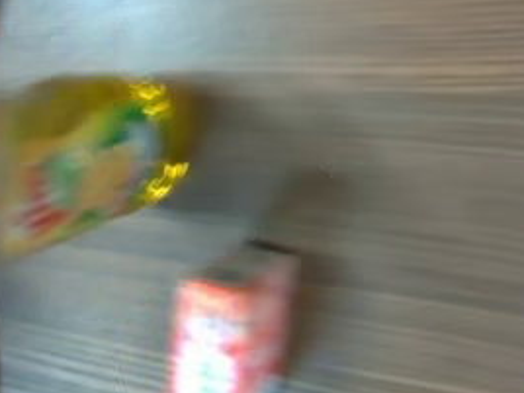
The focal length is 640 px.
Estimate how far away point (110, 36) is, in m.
0.30
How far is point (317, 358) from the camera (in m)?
0.28
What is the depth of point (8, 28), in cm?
32.4
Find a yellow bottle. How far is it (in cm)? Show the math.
Pixel: (40, 159)
Edges: (14, 92), (60, 239)
Size in the image = sqrt((60 - 14)^2 + (239 - 92)^2) = 154 px
True size: about 5.4 cm
Distance = focal length * true size / size in the image = 640 * 5.4 / 154 = 22.4 cm
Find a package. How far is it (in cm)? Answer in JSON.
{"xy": [231, 321], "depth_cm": 22.9}
